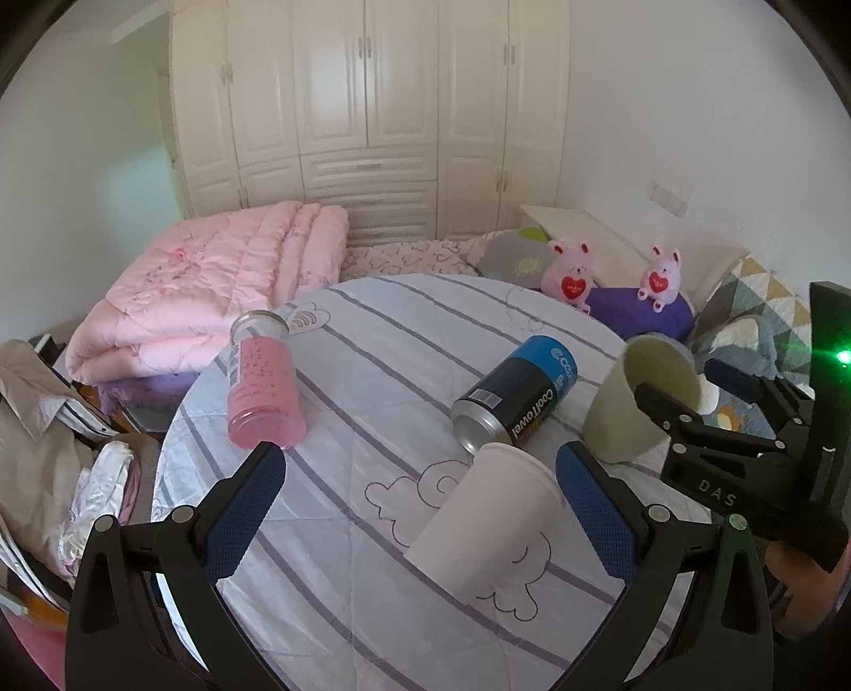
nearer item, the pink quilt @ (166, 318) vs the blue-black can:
The blue-black can
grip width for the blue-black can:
5.7 centimetres
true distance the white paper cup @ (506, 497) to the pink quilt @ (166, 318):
90.4 centimetres
